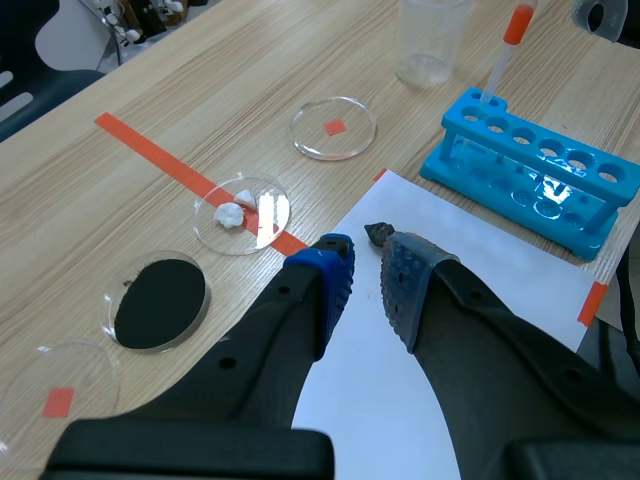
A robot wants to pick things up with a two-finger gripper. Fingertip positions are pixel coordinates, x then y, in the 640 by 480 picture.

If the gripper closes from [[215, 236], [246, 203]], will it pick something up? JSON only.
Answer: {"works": false, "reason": "blocked"}

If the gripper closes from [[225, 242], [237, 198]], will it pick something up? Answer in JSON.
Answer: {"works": false, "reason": "blocked"}

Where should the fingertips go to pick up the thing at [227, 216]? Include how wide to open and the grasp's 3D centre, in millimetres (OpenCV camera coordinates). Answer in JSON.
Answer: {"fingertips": [[216, 205], [248, 235]], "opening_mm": 48, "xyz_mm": [-82, -24, 350]}

